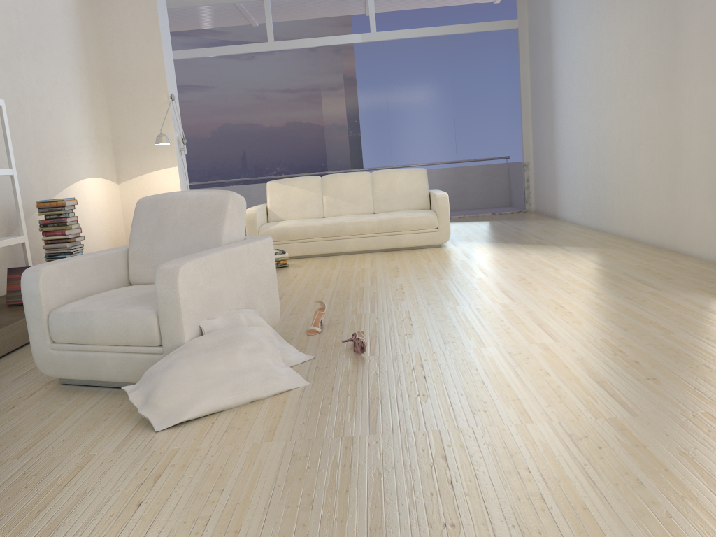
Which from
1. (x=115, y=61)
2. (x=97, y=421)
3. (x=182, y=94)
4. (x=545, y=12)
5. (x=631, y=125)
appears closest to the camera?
(x=97, y=421)

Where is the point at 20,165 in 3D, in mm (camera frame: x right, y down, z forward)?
(-2804, -857, 5154)

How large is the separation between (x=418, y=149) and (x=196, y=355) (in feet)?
24.5

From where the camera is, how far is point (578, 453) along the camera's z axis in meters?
1.87

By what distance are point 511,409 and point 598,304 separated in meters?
1.66

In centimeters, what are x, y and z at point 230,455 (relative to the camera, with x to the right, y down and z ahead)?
(-42, 62, 206)

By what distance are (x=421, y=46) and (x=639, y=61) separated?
430 centimetres

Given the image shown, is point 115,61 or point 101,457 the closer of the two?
point 101,457

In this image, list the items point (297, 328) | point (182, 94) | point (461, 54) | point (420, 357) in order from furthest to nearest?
point (182, 94) → point (461, 54) → point (297, 328) → point (420, 357)

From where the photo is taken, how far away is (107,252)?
3282 mm

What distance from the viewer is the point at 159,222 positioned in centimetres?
332

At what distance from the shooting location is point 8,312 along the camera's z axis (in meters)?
4.04

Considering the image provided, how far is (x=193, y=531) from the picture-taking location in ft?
5.34

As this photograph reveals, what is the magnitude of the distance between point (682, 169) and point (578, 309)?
2.14m

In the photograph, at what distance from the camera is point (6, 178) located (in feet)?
16.2

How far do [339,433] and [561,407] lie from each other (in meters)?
0.80

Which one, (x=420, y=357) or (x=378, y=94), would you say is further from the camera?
(x=378, y=94)

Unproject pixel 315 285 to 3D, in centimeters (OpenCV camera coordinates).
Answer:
(-34, 14, 499)

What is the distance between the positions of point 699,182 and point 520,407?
11.0ft

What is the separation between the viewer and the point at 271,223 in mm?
6811

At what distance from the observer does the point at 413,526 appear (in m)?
1.57

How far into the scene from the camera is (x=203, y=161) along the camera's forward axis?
14.0 metres
